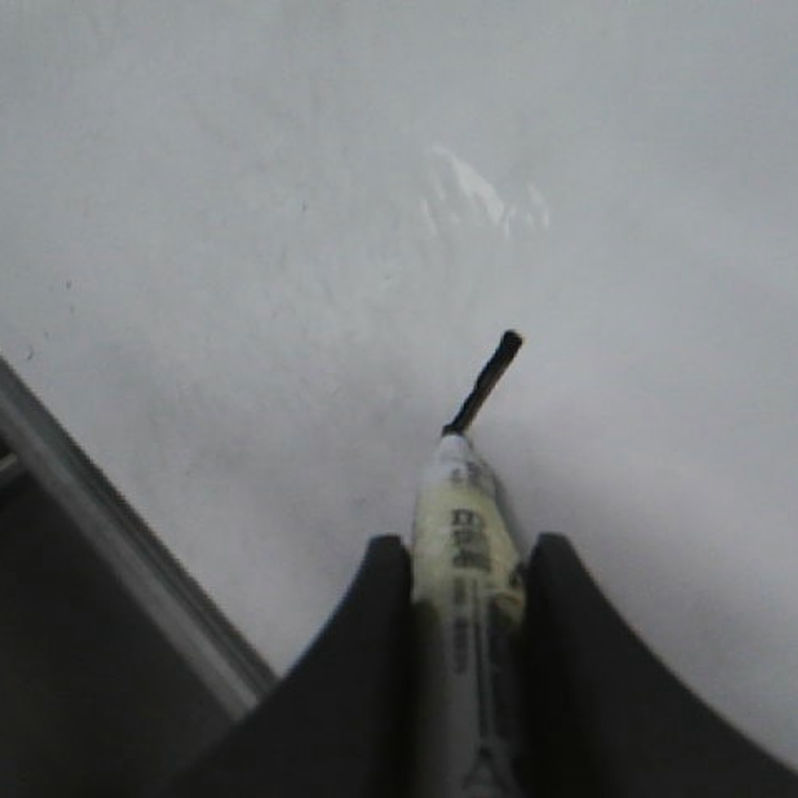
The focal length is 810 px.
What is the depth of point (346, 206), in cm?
20.4
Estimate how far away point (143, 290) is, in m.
0.24
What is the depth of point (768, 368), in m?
0.15
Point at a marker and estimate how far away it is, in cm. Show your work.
Pixel: (466, 564)
Endpoints: (413, 565), (519, 564)
Size in pixels = √((519 − 413)² + (565 − 564)²) = 106 px
True size ≈ 1.4 cm
Depth = focal length × true size / size in pixels = 810 × 1.4 / 106 = 10.7 cm
